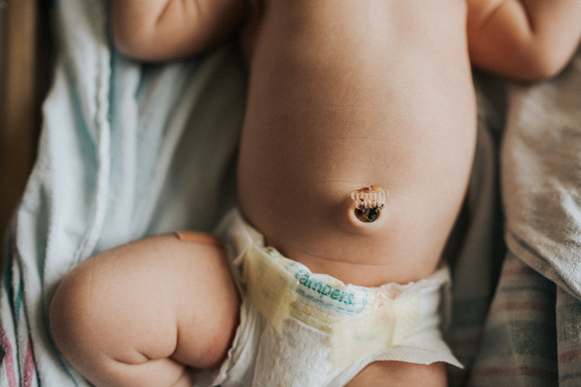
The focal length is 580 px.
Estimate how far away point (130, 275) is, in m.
0.323
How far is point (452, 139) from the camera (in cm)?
33.2
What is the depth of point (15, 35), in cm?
38.6
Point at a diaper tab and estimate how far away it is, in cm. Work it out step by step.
Pixel: (269, 283)
Opposite edges: (252, 244), (281, 331)
Span in the image = √((281 - 252)² + (331 - 244)²) = 92 px
Physical span ≈ 5.2 cm
Depth = focal length · physical span / span in the image = 580 · 5.2 / 92 = 32.8 cm
